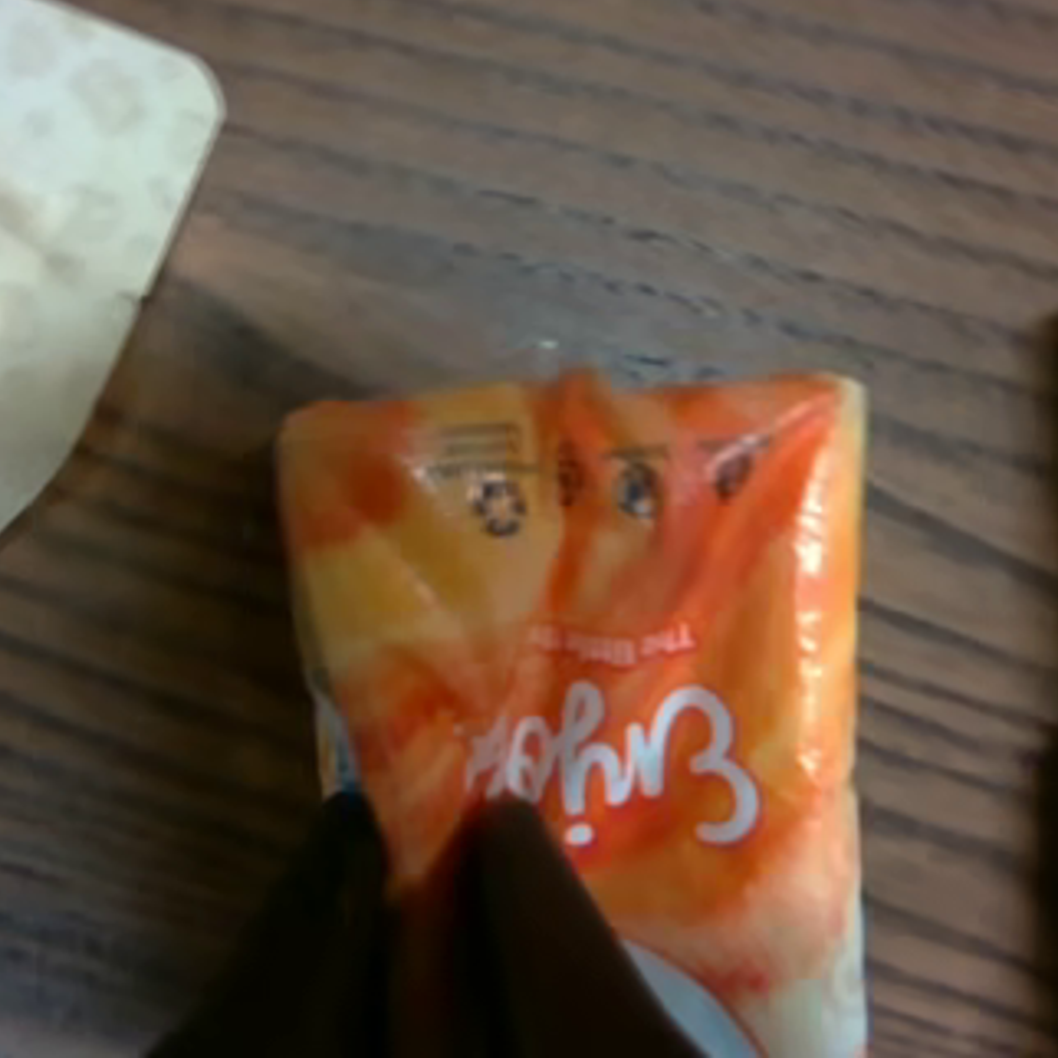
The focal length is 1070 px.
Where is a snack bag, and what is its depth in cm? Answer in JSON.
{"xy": [573, 547], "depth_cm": 8.6}
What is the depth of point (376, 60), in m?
0.115
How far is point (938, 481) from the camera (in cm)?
11.8
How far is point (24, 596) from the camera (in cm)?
10.7
